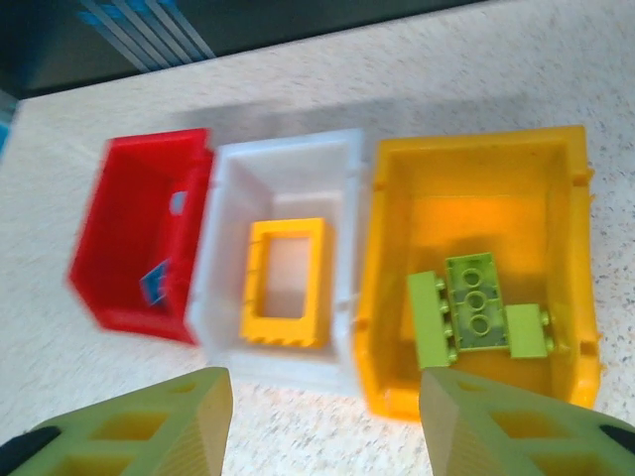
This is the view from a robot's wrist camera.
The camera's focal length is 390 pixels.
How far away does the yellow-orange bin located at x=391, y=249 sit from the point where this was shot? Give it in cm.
~26.0 cm
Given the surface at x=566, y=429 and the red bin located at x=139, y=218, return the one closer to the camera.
The surface at x=566, y=429
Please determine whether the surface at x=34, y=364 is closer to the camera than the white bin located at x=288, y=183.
No
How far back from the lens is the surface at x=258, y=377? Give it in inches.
~11.5 in
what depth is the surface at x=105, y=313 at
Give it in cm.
~35.4 cm
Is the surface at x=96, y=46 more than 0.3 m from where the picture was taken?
Yes
